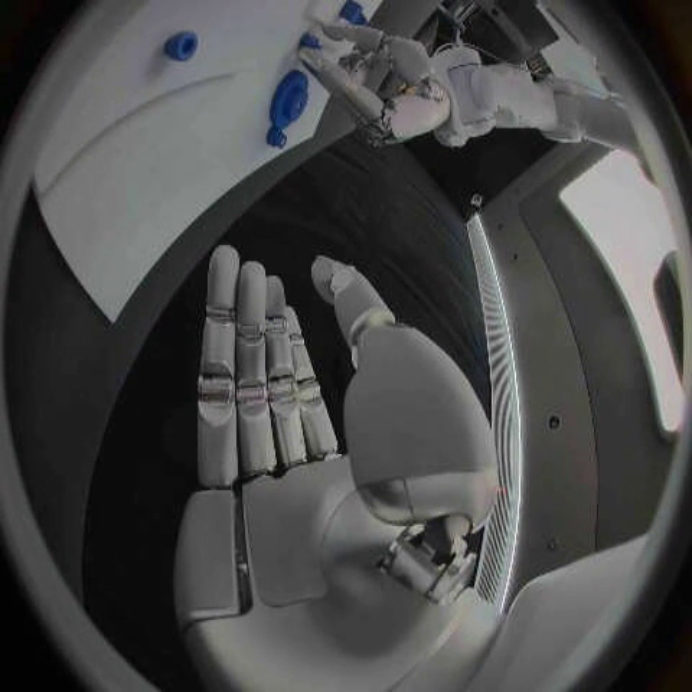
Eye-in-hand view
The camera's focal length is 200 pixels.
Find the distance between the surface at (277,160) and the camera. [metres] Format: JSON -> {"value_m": 0.280}
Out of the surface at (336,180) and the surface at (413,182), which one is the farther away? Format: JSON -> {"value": "surface at (413,182)"}
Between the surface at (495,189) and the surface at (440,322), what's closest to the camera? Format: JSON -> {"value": "surface at (440,322)"}
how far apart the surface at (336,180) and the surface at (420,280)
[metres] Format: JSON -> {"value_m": 0.713}
